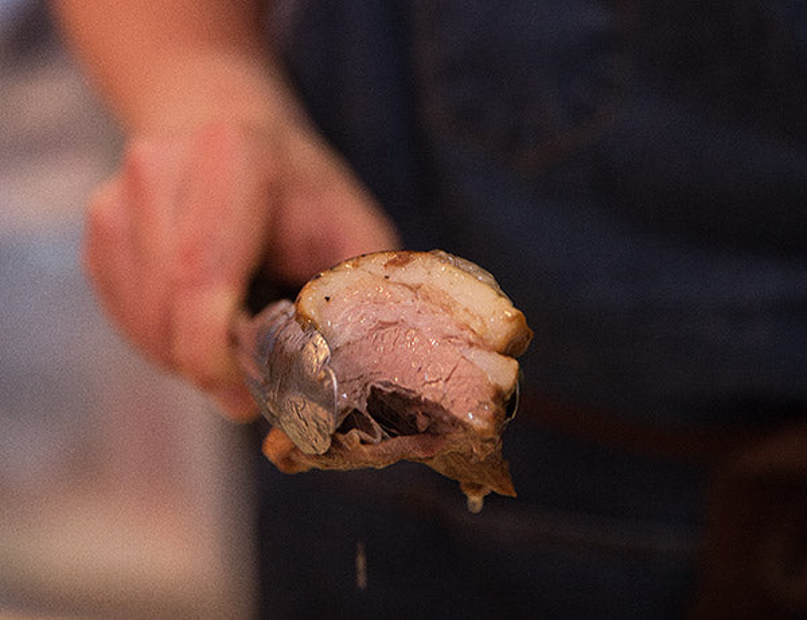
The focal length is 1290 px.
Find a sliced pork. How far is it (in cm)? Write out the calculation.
Location: (406, 369)
Endpoints: (280, 398), (517, 363)
Apparent size = sqrt((517 - 280)**2 + (398 - 363)**2) = 240 px
Actual size ~ 8.5 cm
Depth = focal length * actual size / apparent size = 1290 * 8.5 / 240 = 45.7 cm
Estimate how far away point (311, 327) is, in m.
0.464
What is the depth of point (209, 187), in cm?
64.2
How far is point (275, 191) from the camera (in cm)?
64.8
